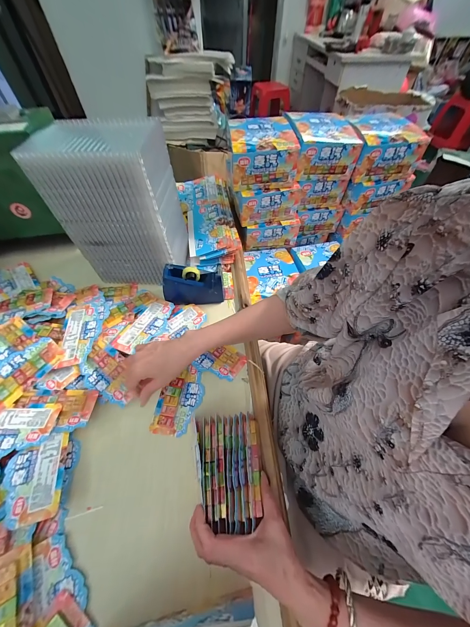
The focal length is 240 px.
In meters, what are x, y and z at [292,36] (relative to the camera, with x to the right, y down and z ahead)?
(0.434, -2.095, 1.817)

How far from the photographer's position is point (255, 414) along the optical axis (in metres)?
0.423

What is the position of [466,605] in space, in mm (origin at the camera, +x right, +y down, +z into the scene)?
(188, 238, 195)

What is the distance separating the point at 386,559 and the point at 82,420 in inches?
18.82

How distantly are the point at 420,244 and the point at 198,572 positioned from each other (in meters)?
0.466

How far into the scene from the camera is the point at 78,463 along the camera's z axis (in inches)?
15.40

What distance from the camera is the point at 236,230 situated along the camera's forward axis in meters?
0.634

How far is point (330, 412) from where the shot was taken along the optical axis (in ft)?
1.023

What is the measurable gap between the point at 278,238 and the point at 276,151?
0.220 m

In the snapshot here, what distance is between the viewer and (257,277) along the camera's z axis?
25.07 inches

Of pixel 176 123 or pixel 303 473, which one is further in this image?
pixel 176 123

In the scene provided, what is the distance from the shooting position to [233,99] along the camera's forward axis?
1461 mm

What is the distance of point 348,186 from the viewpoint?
0.658 metres

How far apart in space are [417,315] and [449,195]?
101 mm

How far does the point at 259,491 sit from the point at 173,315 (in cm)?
36.2

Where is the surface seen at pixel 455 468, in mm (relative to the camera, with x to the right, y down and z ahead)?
(158, 111, 172)

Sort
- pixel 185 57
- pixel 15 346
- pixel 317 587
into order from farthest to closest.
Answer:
pixel 185 57, pixel 15 346, pixel 317 587

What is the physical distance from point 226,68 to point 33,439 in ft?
6.692

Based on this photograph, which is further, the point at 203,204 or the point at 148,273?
the point at 203,204

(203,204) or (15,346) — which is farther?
(203,204)

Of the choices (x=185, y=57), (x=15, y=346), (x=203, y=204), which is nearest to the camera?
(x=15, y=346)

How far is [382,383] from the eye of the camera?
0.235 m

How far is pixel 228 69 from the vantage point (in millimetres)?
1495
